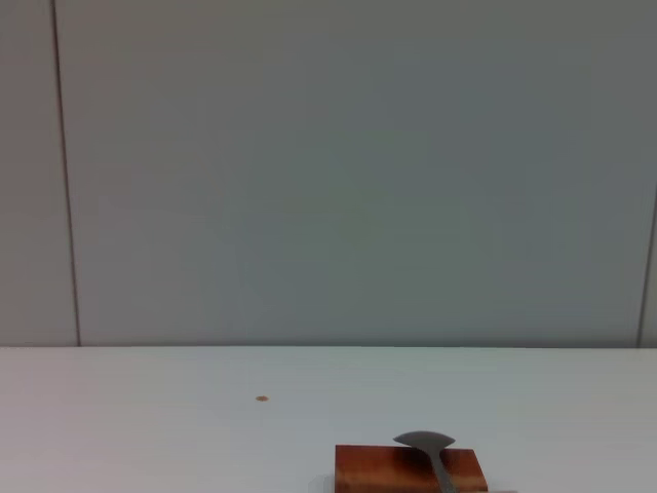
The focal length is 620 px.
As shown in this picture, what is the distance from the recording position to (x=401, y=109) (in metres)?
0.41

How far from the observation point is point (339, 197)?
425mm

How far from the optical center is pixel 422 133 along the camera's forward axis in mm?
416

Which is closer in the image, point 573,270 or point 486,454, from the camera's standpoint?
point 486,454

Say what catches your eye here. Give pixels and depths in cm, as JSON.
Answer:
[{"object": "spoon bowl", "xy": [423, 443], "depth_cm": 28.6}, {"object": "reddish block", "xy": [411, 470], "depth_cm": 25.3}]

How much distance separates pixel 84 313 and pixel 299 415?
0.616 ft

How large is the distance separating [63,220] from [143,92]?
0.335 ft

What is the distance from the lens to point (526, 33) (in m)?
0.40

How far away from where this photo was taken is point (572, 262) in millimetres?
441

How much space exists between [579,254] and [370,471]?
26.1cm

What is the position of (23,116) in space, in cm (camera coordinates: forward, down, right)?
(40.7, -8.5, -19.2)

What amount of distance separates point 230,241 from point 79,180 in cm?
10.7

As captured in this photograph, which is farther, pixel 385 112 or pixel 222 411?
pixel 385 112

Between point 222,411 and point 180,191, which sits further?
point 180,191

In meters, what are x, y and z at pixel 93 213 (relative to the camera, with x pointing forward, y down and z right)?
(0.424, -0.024, -0.153)

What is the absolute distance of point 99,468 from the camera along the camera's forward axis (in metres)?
0.29

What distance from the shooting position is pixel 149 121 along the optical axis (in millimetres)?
410

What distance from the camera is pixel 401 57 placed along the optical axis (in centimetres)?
40.3
